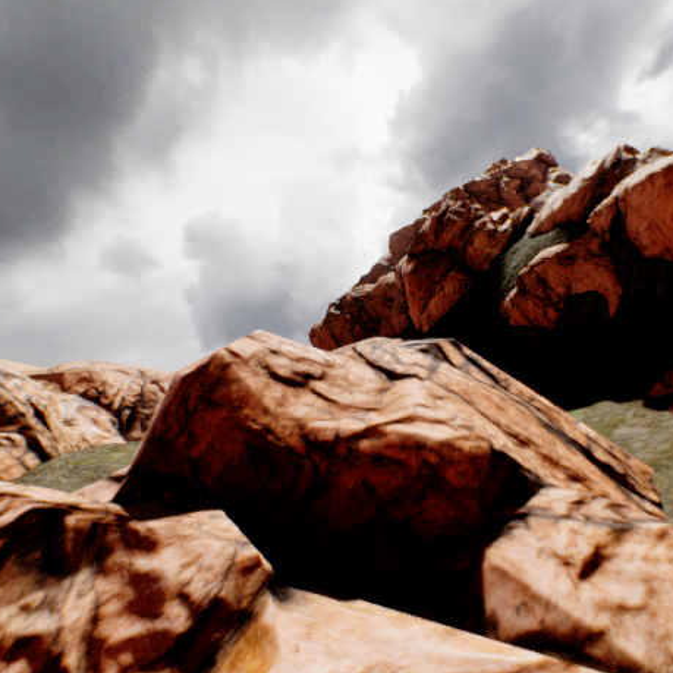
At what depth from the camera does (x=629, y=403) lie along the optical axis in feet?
62.0

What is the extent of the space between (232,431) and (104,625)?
341cm

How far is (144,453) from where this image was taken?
9042 millimetres

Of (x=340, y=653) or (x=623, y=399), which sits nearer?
(x=340, y=653)

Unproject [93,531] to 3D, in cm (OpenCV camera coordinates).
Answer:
(-326, 267, 660)

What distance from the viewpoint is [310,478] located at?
8066 mm

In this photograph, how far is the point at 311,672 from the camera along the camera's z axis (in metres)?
4.24

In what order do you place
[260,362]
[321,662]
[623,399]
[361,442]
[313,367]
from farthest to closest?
[623,399] → [313,367] → [260,362] → [361,442] → [321,662]

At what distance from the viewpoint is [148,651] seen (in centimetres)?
527

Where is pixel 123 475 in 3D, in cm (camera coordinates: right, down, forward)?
(-411, 276, 950)

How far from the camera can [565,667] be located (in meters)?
3.57

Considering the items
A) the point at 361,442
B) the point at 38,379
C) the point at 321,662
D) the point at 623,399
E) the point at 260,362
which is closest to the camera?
the point at 321,662

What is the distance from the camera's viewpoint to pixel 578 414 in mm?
20419

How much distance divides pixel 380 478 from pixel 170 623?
3634 millimetres

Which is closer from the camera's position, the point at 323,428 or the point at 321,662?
the point at 321,662

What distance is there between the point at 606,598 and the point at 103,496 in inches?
338

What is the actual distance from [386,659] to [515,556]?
334 centimetres

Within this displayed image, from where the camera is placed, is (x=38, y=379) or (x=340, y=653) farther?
(x=38, y=379)

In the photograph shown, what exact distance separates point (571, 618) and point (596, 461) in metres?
7.43

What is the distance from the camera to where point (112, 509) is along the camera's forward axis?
7510mm

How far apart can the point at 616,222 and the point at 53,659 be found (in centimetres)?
2761

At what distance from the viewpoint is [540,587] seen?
20.3ft

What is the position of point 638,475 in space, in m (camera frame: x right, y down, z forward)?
(8.83, 4.10, 12.87)
